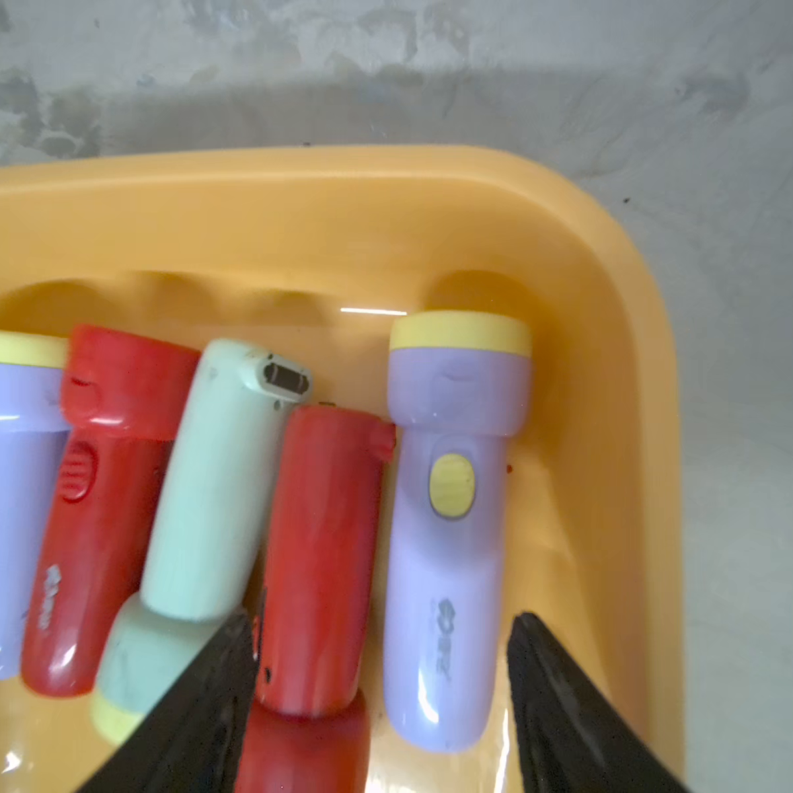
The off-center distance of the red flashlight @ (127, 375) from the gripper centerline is 8.7 cm left.
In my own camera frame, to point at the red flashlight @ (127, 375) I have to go up.
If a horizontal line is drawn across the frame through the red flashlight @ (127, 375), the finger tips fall below it.
